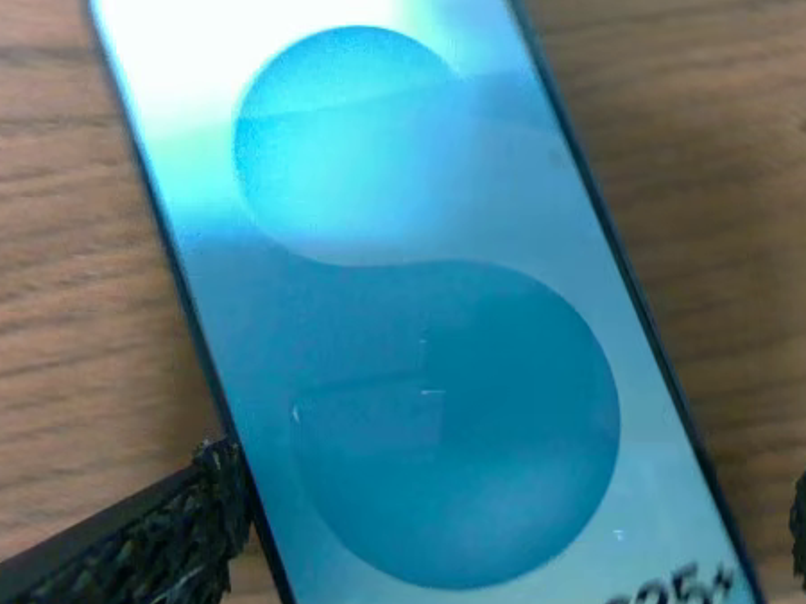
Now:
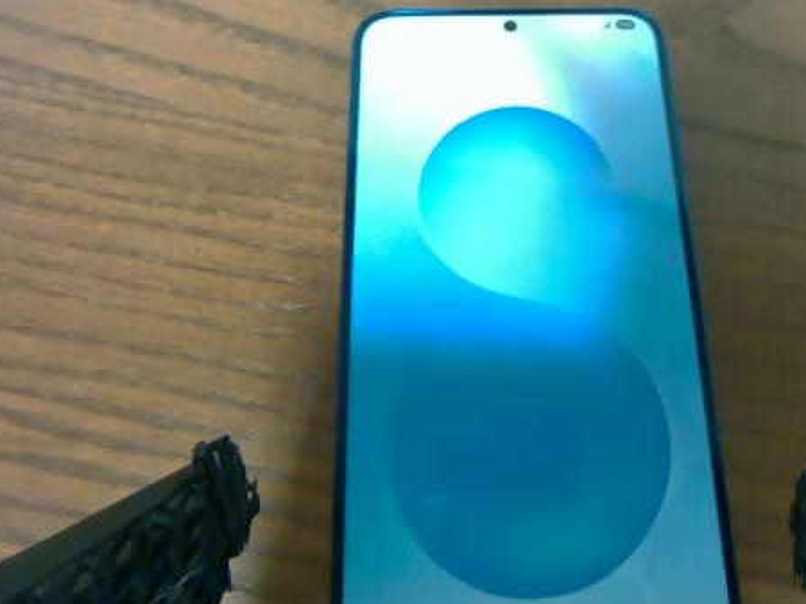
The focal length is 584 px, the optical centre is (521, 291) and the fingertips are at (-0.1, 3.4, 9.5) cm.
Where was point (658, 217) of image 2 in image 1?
[525, 115]
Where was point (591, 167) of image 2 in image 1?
[433, 78]
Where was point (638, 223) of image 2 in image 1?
[504, 129]
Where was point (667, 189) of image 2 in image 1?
[527, 78]
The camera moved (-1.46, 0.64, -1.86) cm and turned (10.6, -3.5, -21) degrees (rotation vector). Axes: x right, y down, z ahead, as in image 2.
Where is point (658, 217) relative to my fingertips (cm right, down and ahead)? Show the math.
In image 1: (525, 115)
Lens distortion: small
Without the rotation = (525, 115) rotated by (-10.6, 3.5, 21) degrees = (601, 244)
Shift in x = 601 - 658 = -57 px
Pixels from centre = 601 - 521 = 80 px
Depth = (focal length * move right - pixels from centre * move ahead) / shift = (584 * (-1.46) - 80 * (-1.86)) / (-57) = (-852.64 - (-148.8)) / (-57) = -703.84 / (-57) = 12.3 cm
Right of the camera = (x - centre x) * depth / focal length = (658 - 521) * 12.3 / 584 = 2.9 cm
Down from the camera = (y - centre y) * depth / focal length = (217 - 291) * 12.3 / 584 = -1.6 cm
From the fingertips = (right, down, depth) - fingertips = (2.9, -1.6, 12.3) - (-0.1, 3.4, 9.5) = (3.0, -5.0, 2.8) cm
Would closing now pinch that exact spot? no
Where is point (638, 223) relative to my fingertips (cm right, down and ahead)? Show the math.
In image 1: (504, 129)
Lens distortion: small
Without the rotation = (504, 129) rotated by (-10.6, 3.5, 21) degrees = (577, 249)
Shift in x = 577 - 638 = -61 px
Pixels from centre = 577 - 521 = 56 px
Depth = (focal length * move right - pixels from centre * move ahead) / shift = (584 * (-1.46) - 56 * (-1.86)) / (-61) = (-852.64 - (-104.16)) / (-61) = -748.48 / (-61) = 12.3 cm
Right of the camera = (x - centre x) * depth / focal length = (638 - 521) * 12.3 / 584 = 2.5 cm
Down from the camera = (y - centre y) * depth / focal length = (223 - 291) * 12.3 / 584 = -1.4 cm
From the fingertips = (right, down, depth) - fingertips = (2.5, -1.4, 12.3) - (-0.1, 3.4, 9.5) = (2.6, -4.8, 2.8) cm
Would closing now pinch that exact spot? no
